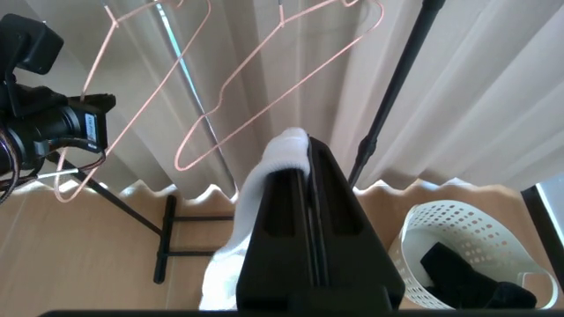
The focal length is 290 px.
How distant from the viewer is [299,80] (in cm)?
80.5

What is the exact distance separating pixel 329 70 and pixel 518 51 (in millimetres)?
420

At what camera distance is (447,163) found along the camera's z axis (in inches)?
47.34

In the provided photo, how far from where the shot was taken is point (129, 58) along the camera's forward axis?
69.9cm

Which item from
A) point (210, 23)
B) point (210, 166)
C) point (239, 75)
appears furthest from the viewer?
point (210, 166)

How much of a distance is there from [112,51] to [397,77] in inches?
24.57

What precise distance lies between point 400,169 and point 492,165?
38.4 centimetres

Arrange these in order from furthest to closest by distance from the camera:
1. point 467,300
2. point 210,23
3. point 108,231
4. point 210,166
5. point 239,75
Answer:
point 108,231, point 210,166, point 467,300, point 239,75, point 210,23

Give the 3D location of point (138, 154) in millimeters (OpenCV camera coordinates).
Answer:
(-543, -16, 1112)

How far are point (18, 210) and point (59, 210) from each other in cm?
21.8

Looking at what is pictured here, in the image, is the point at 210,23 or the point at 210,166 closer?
the point at 210,23

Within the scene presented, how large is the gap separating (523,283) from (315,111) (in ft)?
3.066

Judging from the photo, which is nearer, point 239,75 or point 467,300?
point 239,75

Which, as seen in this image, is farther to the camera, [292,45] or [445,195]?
[445,195]

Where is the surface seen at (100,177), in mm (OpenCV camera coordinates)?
(-822, 86, 1315)

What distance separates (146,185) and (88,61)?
0.829 meters

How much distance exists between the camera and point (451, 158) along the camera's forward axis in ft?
3.815

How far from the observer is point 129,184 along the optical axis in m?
1.442

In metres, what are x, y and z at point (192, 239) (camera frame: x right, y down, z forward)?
(-0.412, 0.386, 1.367)

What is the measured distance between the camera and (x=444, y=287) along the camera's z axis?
1.151m

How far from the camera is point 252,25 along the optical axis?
581 mm

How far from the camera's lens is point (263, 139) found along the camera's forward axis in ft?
3.351

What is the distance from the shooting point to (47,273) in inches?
51.74
